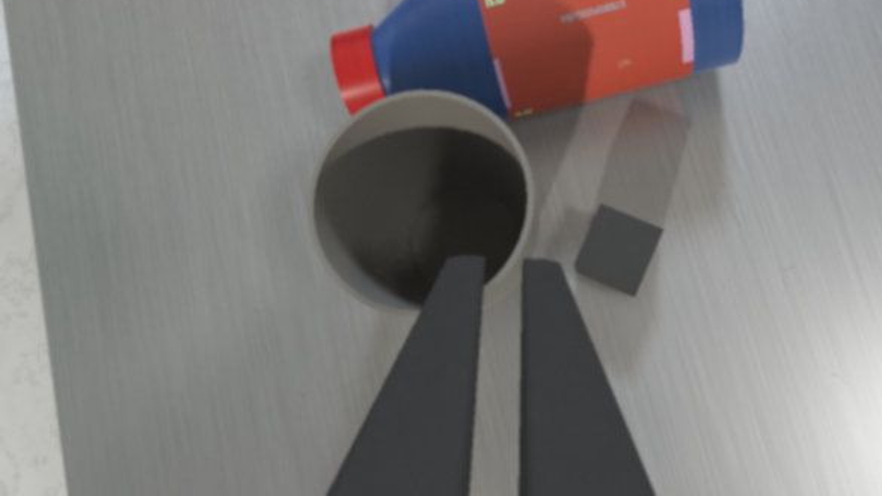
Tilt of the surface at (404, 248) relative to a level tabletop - 71 deg
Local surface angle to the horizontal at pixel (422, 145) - 83 deg
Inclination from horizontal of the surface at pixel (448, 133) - 85 deg
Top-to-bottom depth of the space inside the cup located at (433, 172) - 7 cm
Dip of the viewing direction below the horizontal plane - 76 deg
